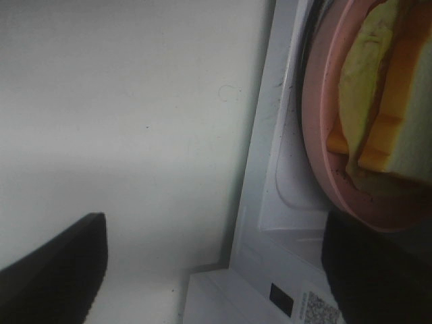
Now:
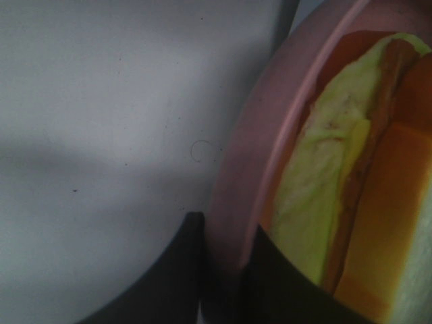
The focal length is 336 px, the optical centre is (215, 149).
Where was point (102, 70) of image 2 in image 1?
[152, 43]
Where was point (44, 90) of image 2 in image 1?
[119, 62]
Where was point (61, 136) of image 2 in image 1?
[134, 91]
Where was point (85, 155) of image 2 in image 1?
[150, 102]
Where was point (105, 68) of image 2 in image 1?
[154, 42]
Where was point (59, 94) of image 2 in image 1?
[128, 63]
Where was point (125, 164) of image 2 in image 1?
[176, 106]
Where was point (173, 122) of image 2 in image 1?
[203, 74]
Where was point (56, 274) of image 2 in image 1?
[144, 182]
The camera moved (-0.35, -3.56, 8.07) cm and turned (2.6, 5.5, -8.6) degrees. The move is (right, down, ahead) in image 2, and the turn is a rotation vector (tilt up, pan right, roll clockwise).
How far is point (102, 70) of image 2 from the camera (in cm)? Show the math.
In image 1: (152, 43)
Lens distortion: small
Corrected for the turn = (152, 43) rotated by (-2.6, -5.5, 8.6) degrees = (135, 47)
Disparity in x = 135 - 102 = 33 px
Pixels from centre = 135 - 215 = -80 px
Depth = (focal length * move right - pixels from centre * move ahead) / disparity = (336 * (-0.35) - (-80) * 8.07) / 33 = (-117.6 - (-645.6)) / 33 = 528 / 33 = 16.0 cm
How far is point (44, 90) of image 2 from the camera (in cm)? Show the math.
In image 1: (119, 62)
Lens distortion: small
Corrected for the turn = (119, 62) rotated by (-2.6, -5.5, 8.6) degrees = (98, 60)
Disparity in x = 98 - 44 = 54 px
Pixels from centre = 98 - 215 = -117 px
Depth = (focal length * move right - pixels from centre * move ahead) / disparity = (336 * (-0.35) - (-117) * 8.07) / 54 = (-117.6 - (-944.19)) / 54 = 826.59 / 54 = 15.3 cm
